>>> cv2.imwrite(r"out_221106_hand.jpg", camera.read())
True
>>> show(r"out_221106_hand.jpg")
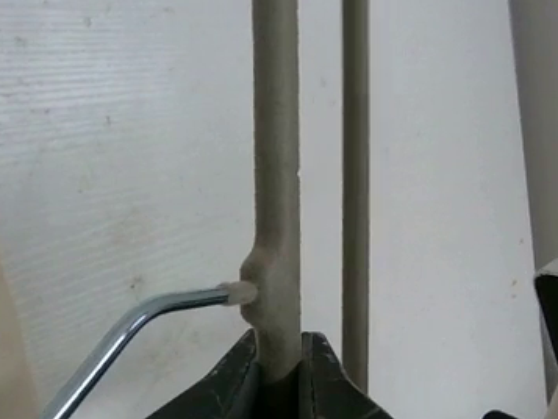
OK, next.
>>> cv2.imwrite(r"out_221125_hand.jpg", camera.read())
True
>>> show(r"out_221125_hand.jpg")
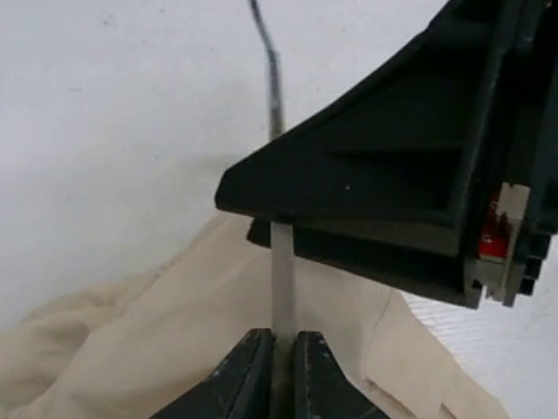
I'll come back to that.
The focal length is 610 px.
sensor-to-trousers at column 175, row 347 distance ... 344 millimeters.
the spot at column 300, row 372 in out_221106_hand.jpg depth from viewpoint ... 112 millimeters.
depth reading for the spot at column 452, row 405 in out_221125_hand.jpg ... 393 millimeters.
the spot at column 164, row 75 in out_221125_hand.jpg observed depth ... 481 millimeters.
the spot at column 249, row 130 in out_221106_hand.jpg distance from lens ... 347 millimeters.
